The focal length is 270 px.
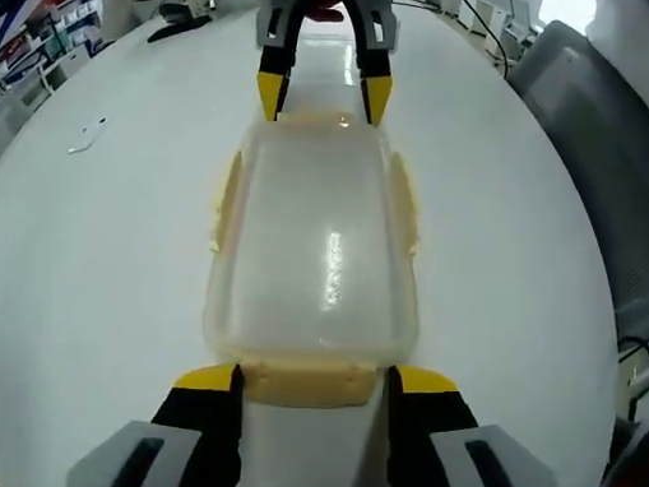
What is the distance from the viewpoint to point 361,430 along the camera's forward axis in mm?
110

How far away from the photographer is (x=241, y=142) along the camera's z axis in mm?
203

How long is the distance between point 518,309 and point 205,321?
19.2 cm

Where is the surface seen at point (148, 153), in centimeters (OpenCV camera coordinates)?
(-16.4, -8.4, 20.3)

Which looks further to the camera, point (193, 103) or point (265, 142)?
point (193, 103)

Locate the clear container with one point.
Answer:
[311,240]

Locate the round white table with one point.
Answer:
(79, 260)

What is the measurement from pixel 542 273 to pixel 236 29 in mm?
600

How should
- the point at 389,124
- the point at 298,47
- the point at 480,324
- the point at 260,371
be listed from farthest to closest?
1. the point at 298,47
2. the point at 389,124
3. the point at 480,324
4. the point at 260,371

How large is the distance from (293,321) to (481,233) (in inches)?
5.39

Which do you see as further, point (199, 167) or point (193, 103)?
point (193, 103)

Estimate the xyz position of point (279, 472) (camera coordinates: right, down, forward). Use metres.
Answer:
(-0.021, 0.115, 0.098)

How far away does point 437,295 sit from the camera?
0.145m

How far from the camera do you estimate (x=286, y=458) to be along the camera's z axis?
10.2cm

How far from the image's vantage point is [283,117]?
0.693 feet

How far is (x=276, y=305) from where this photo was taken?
0.134 meters

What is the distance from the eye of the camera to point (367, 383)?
0.114 metres

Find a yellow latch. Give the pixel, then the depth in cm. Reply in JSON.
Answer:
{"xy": [302, 381], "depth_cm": 11.3}

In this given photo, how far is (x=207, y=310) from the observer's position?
13.7 centimetres

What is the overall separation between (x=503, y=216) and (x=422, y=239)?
0.078 metres
